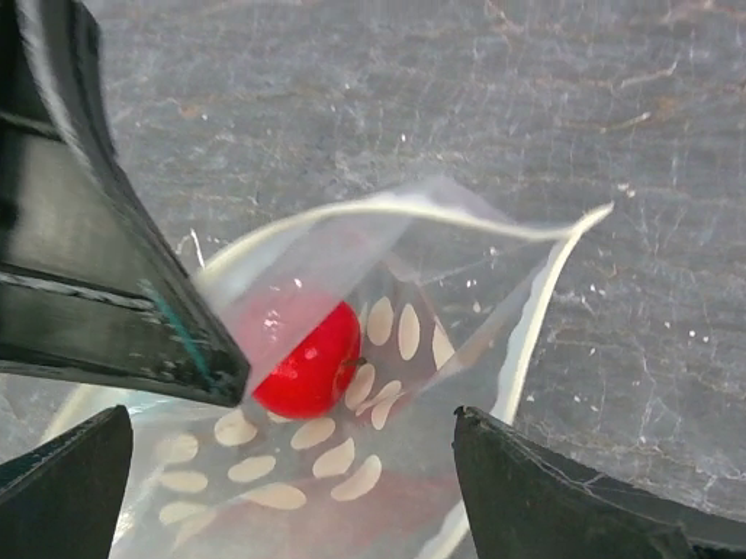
How much does the wrist need to advance for the fingertips to be even with the dotted bag at (270, 552)?
4.6 cm
how much left or right till im lined up with the dotted bag at (270, 552)
left by 1.5 cm
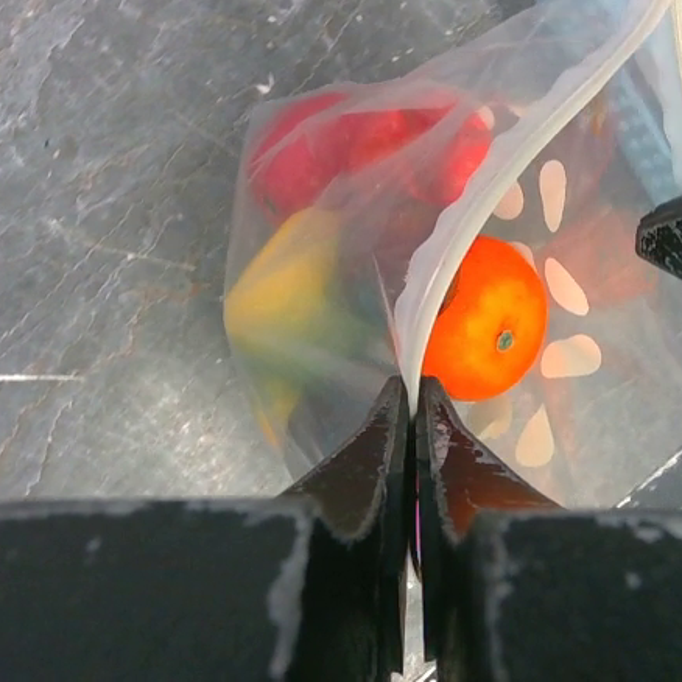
How much does the wrist need to advance for the fingertips to be even with the orange fruit at (486, 316)?
7.7 cm
how much left or right till im lined up with the orange fruit at (486, 316)
right by 2.9 cm
